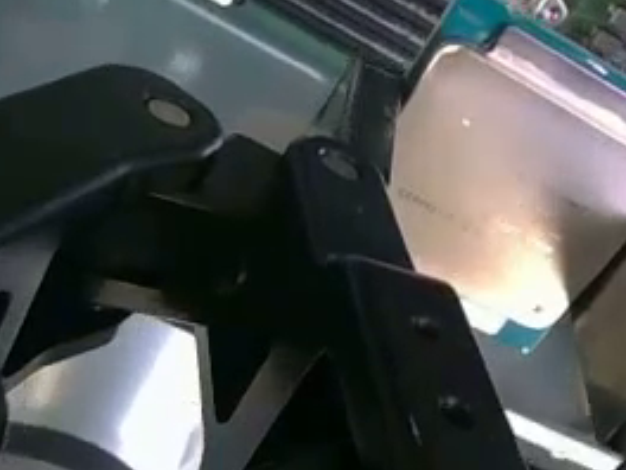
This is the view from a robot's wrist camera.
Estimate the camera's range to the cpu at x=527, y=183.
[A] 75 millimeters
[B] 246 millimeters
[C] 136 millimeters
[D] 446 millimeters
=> [C]
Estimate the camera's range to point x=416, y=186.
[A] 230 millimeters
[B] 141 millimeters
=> [B]
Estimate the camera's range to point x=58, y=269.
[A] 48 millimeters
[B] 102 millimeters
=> [B]
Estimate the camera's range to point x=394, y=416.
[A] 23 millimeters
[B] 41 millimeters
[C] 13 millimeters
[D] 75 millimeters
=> [D]
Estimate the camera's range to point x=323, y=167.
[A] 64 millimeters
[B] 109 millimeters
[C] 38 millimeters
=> [B]
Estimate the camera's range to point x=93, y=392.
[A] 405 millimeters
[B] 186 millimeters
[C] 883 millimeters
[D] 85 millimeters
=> [A]
